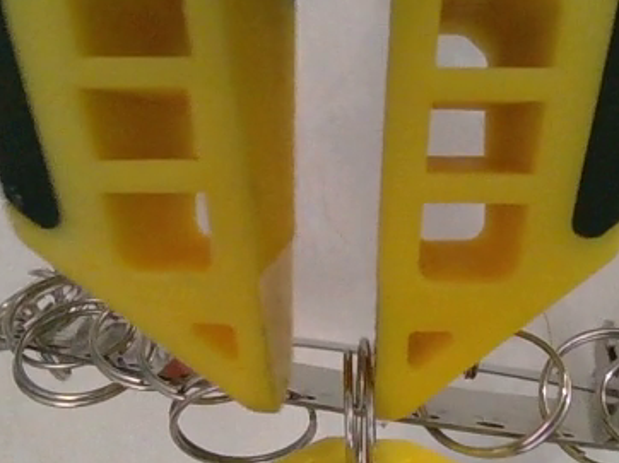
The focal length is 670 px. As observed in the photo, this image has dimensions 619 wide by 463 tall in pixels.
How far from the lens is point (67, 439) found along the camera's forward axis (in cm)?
26.4

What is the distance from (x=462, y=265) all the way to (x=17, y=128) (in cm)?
4.7

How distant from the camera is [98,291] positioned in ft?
0.246

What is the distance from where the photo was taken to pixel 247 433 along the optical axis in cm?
25.2

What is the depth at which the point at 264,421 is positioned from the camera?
0.824 ft

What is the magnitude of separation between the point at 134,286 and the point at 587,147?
0.049 metres

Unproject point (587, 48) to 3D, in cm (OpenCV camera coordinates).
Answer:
(2.4, -1.6, 5.7)

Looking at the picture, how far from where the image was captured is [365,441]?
0.285 feet

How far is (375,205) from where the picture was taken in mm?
246

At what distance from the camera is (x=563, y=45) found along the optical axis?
0.057 m

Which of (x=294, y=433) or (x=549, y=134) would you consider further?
(x=294, y=433)

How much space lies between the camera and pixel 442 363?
0.074 m

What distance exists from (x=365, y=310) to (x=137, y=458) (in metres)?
0.103

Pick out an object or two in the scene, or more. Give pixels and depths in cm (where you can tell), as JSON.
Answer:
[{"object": "flat metal strip", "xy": [495, 404], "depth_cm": 22.1}, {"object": "keyring", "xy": [359, 397]}]

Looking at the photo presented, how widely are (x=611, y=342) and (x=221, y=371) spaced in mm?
176

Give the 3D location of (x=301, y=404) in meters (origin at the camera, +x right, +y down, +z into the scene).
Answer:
(-0.002, 0.059, 0.232)

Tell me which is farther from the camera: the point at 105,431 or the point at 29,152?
the point at 105,431
